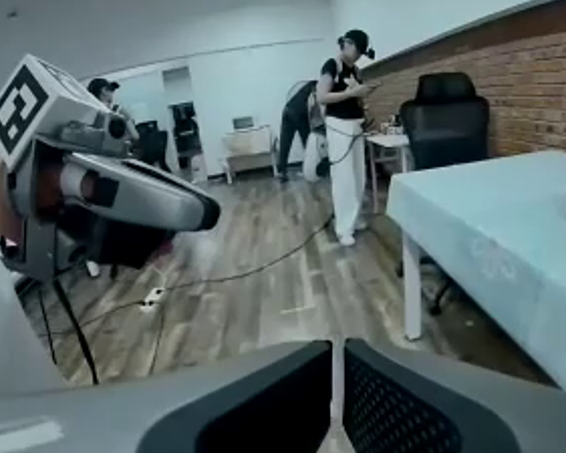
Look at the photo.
Between pixel [498, 79] and pixel [371, 250], which is at greater depth?
=> pixel [371, 250]
Between pixel [564, 135] and pixel [508, 113], which is at greater depth?
=> pixel [508, 113]
Between pixel [552, 226] and pixel [87, 47], which is at greater depth?
=> pixel [87, 47]
At what distance from the camera does pixel [162, 11] appear, in meters? Digits only.
=> 3.76
